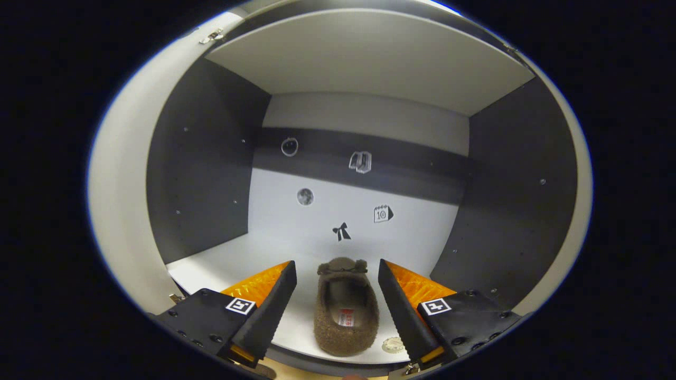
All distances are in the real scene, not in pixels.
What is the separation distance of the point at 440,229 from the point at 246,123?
505 mm

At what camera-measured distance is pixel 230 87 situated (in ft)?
0.704

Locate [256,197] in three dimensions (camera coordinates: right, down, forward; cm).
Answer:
(-20.7, 0.9, 39.1)

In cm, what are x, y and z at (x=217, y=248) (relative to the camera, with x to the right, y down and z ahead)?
(-28.0, 14.2, 29.7)

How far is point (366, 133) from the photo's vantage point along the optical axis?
320 mm

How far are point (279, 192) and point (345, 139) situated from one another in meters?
0.201

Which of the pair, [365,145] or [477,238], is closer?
[477,238]

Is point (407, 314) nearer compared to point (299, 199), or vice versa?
point (407, 314)

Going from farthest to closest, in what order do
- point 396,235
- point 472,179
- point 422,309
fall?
1. point 396,235
2. point 472,179
3. point 422,309

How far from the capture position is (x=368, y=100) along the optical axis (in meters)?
0.308

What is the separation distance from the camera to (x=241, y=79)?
229mm

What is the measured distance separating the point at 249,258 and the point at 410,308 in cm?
35.1

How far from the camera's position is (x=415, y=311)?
64mm

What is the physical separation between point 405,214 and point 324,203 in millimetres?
171

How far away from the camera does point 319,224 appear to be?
0.365 meters

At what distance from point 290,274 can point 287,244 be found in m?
0.283

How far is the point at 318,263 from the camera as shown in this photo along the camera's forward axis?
363 millimetres

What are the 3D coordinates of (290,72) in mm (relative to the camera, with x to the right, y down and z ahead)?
(-92, -265, 232)

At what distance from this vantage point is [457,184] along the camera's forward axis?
290mm

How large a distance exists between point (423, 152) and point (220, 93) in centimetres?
42.1

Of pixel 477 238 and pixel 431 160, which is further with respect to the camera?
pixel 431 160

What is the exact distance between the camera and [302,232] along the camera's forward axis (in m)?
0.377

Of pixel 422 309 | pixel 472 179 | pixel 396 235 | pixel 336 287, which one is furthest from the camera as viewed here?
pixel 396 235
